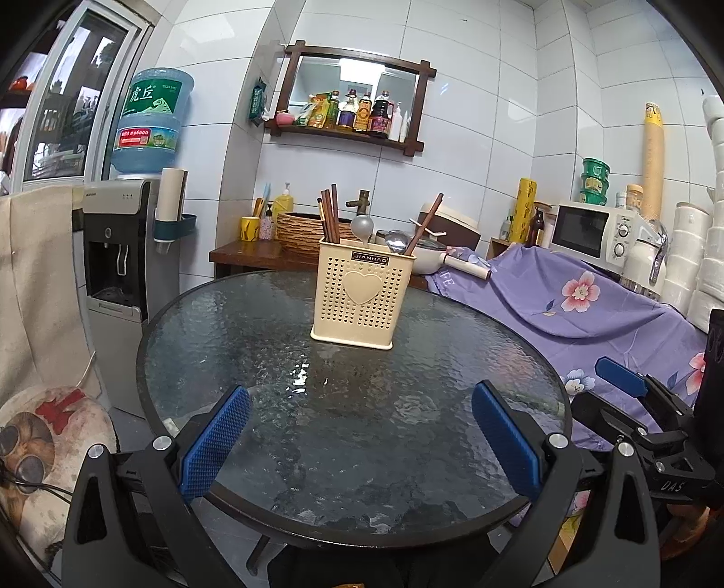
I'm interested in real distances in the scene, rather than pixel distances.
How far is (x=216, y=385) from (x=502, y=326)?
2.172 feet

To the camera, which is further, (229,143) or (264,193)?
(264,193)

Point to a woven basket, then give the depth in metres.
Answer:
[299, 229], 0.927 metres

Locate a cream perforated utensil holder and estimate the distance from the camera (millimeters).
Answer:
(364, 296), 413 millimeters

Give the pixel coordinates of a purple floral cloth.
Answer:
[588, 299]

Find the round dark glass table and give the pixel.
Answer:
(226, 344)

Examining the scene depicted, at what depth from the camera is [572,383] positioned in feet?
1.95

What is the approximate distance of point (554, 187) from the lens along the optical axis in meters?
1.10

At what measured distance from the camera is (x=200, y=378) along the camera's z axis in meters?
0.29

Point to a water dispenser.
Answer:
[122,253]

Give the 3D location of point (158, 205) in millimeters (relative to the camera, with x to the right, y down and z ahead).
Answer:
(-634, -308, 653)

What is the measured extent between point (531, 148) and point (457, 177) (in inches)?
22.85

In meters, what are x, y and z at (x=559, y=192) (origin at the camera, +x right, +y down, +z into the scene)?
(1.008, -0.572, 1.060)

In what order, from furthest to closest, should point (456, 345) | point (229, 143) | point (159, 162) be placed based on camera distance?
1. point (229, 143)
2. point (159, 162)
3. point (456, 345)

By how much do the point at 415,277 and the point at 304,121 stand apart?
2.859 feet

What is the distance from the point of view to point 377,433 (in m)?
0.27

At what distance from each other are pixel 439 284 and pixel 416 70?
1126mm

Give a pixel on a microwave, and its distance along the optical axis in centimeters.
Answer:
(593, 231), 77.9 centimeters

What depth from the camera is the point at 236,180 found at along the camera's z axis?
3.222ft

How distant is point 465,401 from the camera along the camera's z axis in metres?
0.34

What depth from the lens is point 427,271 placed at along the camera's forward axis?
3.295 ft

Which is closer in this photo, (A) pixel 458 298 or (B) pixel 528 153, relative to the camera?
(A) pixel 458 298

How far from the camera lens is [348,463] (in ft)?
0.74
